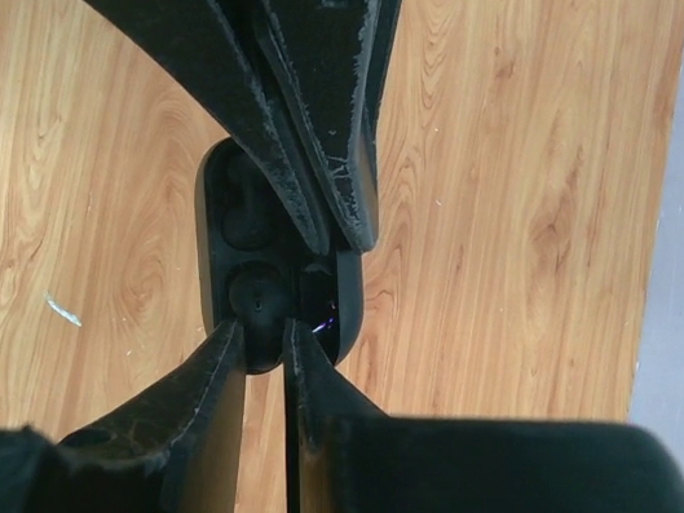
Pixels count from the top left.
Could you figure out which of the surface at (400, 226) and the surface at (184, 274) is farther away?
I'd go with the surface at (400, 226).
Camera-to-surface at (526, 229) range (mm)? No need to be exact.
563 millimeters from the camera.
Can you tell how far the surface at (608, 154) is from the camera (mm)? No need to be exact.
Somewhere near 612 millimeters.
the surface at (528, 273) further from lens than the surface at (362, 97)
Write 1 for yes and 0 for no.
1
The surface at (493, 406): less than 400 millimeters from camera? Write 1 for yes and 0 for no.
0
how far apart the surface at (400, 226) and the surface at (493, 406)
(in mm) No need to be exact.
It comes to 204 millimeters.
